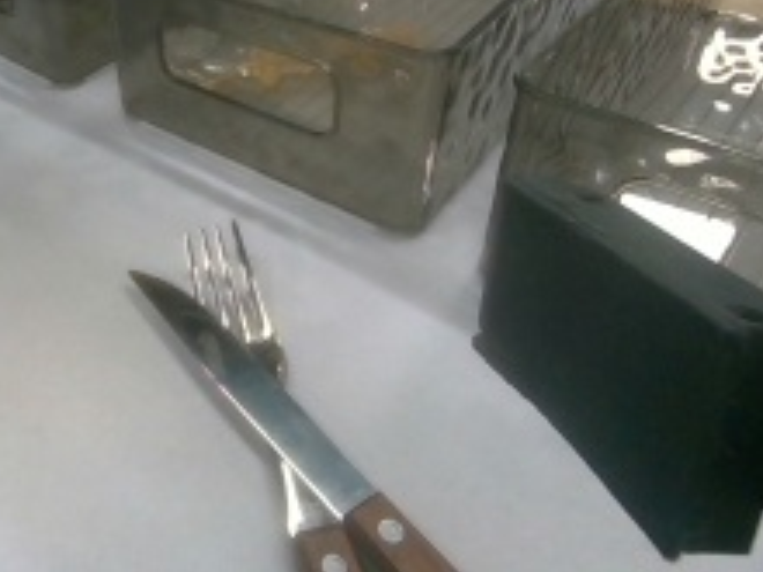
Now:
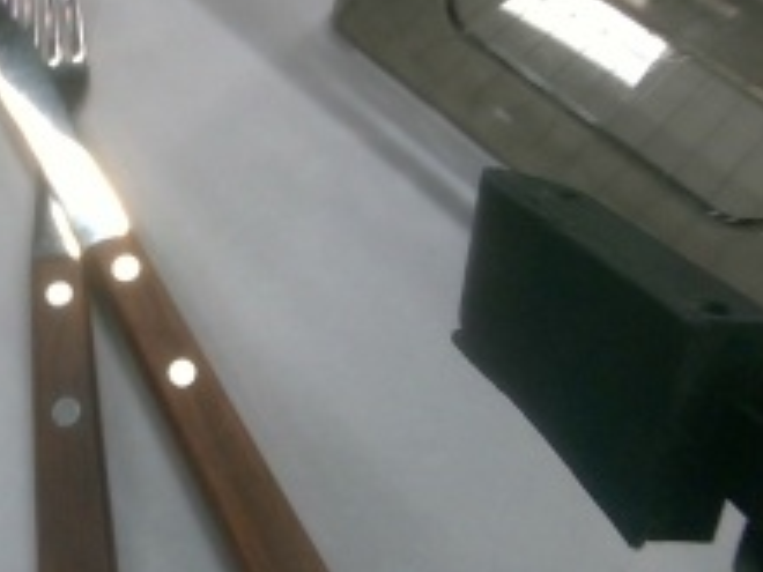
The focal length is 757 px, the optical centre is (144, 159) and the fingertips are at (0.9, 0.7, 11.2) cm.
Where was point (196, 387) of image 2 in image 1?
out of view
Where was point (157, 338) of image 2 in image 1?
out of view
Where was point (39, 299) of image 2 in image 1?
out of view
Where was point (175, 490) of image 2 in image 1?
out of view
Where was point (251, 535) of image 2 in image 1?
out of view
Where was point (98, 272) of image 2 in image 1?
[364, 537]
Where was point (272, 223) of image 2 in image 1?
[502, 468]
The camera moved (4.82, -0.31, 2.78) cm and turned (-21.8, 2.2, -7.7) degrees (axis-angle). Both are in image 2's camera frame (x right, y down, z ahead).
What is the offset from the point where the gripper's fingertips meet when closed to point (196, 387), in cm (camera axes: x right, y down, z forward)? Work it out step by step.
Match in image 1: out of view, so can't triangulate
Depth by eye ~ 16.1 cm
Right of the camera = (x - centre x) * depth / focal length = (196 - 144) * 16.1 / 757 = 1.1 cm
Down from the camera = (y - centre y) * depth / focal length = (387 - 159) * 16.1 / 757 = 4.8 cm
Offset = (right, down, depth) - fingertips = (1.1, 4.8, 16.1) - (0.9, 0.7, 11.2) = (0.2, 4.1, 4.9) cm
Would the fingertips close on that exact spot? no
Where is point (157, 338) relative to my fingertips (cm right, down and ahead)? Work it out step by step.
Match in image 1: out of view, so can't triangulate
Depth by eye ~ 16.6 cm
Right of the camera = (x - centre x) * depth / focal length = (157 - 144) * 16.6 / 757 = 0.3 cm
Down from the camera = (y - centre y) * depth / focal length = (338 - 159) * 16.6 / 757 = 3.9 cm
Offset = (right, down, depth) - fingertips = (0.3, 3.9, 16.6) - (0.9, 0.7, 11.2) = (-0.6, 3.2, 5.4) cm
Would the fingertips close on that exact spot? no
